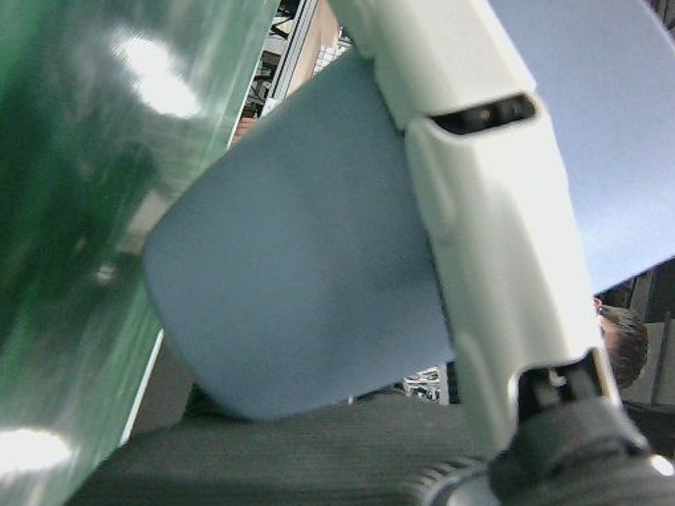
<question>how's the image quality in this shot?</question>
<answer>a bit blurry and grainy, with bright glare spots</answer>
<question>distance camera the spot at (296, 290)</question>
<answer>The distance from the camera to the spot at (296, 290) is 108 millimeters.</answer>
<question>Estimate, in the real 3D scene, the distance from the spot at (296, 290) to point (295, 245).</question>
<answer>Measured point to point, the spot at (296, 290) and point (295, 245) are 8 millimeters apart.</answer>
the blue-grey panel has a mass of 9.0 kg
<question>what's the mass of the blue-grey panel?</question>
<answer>9.0 kg</answer>
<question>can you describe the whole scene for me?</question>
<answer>a pale, jointed-looking piece runs down the right side in front of a big blue-grey panel with rounded corners. on the left there's a shiny green surface with bright reflections, and a dark grey shape fills the bottom. the background is cluttered, with part of a person's head at the right edge.</answer>
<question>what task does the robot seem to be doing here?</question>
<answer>not clear, no obvious task</answer>
